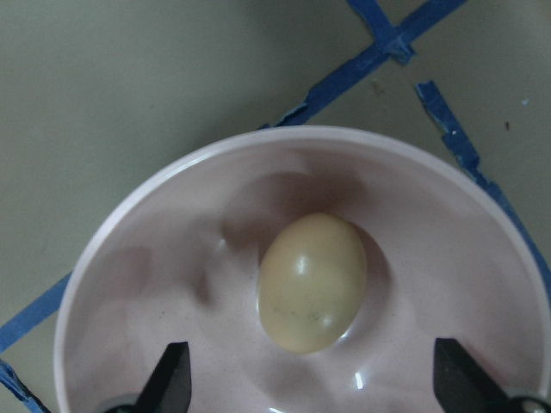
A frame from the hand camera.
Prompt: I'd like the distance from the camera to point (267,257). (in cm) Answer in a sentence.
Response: Along the camera's viewing axis, point (267,257) is 16.1 centimeters out.

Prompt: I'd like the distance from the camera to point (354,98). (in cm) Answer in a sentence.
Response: Along the camera's viewing axis, point (354,98) is 17.3 centimeters out.

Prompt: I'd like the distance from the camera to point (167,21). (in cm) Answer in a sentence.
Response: Along the camera's viewing axis, point (167,21) is 16.4 centimeters out.

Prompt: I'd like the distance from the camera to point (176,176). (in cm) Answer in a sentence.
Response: Along the camera's viewing axis, point (176,176) is 12.4 centimeters out.

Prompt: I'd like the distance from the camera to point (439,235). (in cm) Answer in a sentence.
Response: Along the camera's viewing axis, point (439,235) is 15.0 centimeters out.

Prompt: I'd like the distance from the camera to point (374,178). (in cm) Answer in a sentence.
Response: Along the camera's viewing axis, point (374,178) is 14.7 centimeters out.

